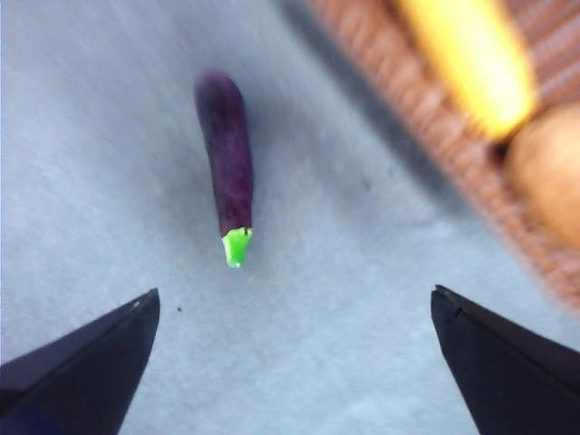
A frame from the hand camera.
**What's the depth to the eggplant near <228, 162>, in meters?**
0.345 meters.

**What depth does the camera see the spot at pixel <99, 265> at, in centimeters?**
36.3 centimeters.

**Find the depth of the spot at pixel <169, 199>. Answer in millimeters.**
374 millimeters.

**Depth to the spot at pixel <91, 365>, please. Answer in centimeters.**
7.8 centimeters.

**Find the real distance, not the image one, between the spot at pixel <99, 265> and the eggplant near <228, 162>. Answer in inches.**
5.8 inches.

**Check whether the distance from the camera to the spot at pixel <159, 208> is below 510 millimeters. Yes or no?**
Yes.

